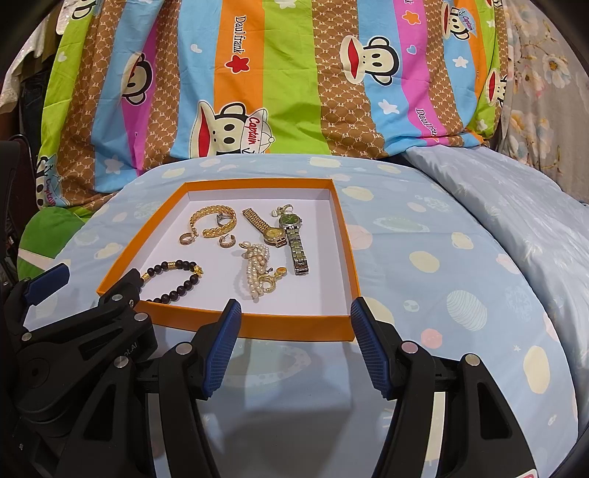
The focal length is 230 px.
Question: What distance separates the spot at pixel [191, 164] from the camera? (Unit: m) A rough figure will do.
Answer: roughly 0.44 metres

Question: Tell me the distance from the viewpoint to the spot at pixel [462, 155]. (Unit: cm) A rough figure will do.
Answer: roughly 46 centimetres

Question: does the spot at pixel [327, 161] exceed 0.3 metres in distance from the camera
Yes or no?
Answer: yes

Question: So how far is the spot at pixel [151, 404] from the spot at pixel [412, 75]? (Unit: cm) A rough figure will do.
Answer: roughly 91 centimetres

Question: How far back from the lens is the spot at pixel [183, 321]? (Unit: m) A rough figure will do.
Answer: roughly 0.14 metres

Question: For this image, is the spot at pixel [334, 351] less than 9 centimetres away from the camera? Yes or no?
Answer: no

